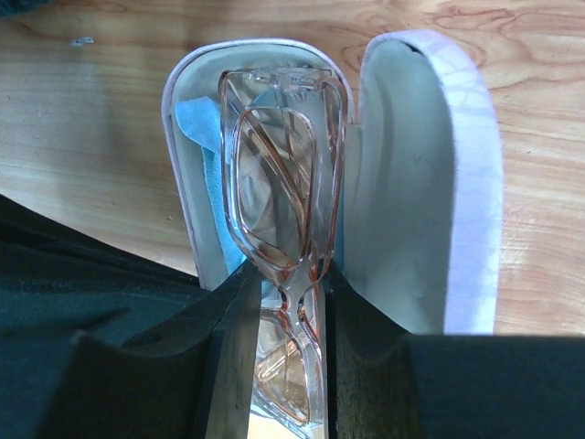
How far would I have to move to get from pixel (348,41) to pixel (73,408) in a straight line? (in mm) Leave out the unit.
127
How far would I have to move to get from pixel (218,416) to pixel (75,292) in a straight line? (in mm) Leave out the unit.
62
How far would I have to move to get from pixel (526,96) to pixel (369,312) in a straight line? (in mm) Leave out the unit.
92
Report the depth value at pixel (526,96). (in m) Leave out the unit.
0.125
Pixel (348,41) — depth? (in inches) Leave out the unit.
5.1
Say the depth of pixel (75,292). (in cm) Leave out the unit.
11.1
